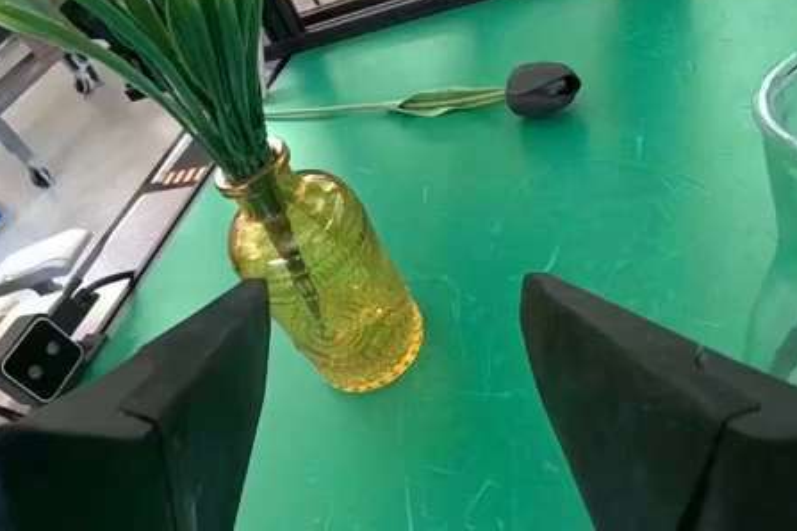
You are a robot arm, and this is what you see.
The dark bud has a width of 44 millimetres.
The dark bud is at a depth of 360 millimetres.
